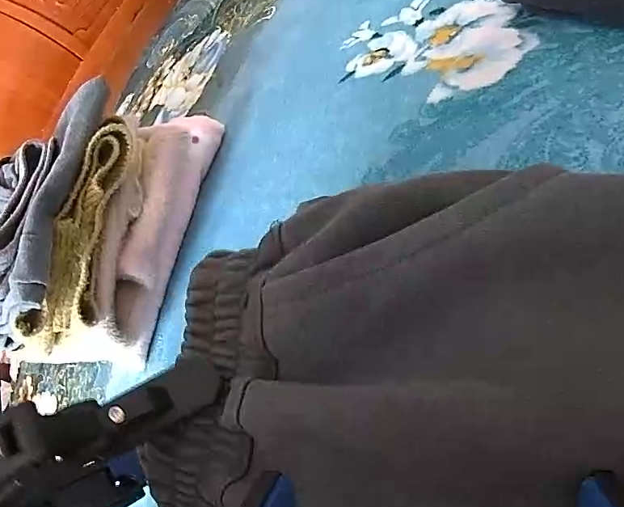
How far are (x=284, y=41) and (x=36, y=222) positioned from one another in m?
0.313

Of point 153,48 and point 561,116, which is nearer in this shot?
point 561,116

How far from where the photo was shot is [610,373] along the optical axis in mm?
101

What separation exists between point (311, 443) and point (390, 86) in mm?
278

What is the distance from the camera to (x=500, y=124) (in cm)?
25.3

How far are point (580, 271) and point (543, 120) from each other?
14.7 cm

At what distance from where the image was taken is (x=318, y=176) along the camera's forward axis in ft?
1.151

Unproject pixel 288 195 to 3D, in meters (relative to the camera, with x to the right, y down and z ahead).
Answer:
(-0.019, -0.043, 0.369)

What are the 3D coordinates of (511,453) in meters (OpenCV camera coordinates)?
(0.047, 0.048, 0.105)

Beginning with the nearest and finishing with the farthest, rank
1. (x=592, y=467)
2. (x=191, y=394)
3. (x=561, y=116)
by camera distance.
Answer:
(x=592, y=467) → (x=191, y=394) → (x=561, y=116)

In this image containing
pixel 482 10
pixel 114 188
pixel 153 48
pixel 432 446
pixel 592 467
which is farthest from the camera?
pixel 153 48

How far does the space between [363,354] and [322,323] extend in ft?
0.063

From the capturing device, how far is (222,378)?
0.178 metres

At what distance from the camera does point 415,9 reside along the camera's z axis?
370 mm

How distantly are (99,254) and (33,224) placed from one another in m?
0.065

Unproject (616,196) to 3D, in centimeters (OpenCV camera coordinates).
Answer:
(8.4, -2.0, 12.1)

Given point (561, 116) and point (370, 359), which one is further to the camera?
point (561, 116)

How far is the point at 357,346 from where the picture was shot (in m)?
0.142

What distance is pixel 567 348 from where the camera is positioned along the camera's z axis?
110 millimetres

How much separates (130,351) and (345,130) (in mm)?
250

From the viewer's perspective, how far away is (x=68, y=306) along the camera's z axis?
0.375 m

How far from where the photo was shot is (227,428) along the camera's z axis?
153mm
